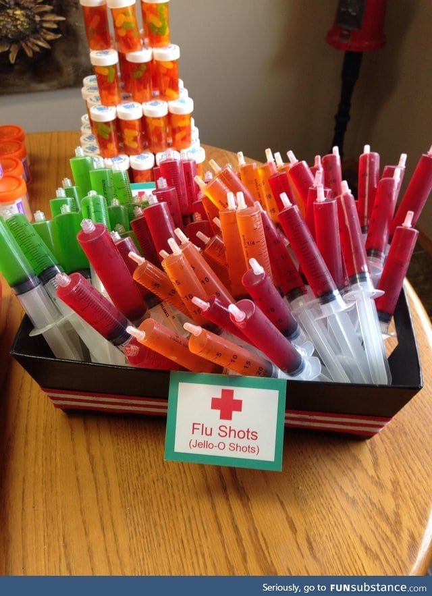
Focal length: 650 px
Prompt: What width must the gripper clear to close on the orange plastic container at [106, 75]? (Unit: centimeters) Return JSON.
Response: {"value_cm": 3.0}

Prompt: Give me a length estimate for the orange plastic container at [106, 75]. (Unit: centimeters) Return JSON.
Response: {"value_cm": 8.0}

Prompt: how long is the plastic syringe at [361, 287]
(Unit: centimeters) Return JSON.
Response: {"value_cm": 18.2}

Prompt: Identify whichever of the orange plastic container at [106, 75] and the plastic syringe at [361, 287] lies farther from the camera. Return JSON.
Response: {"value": "orange plastic container"}

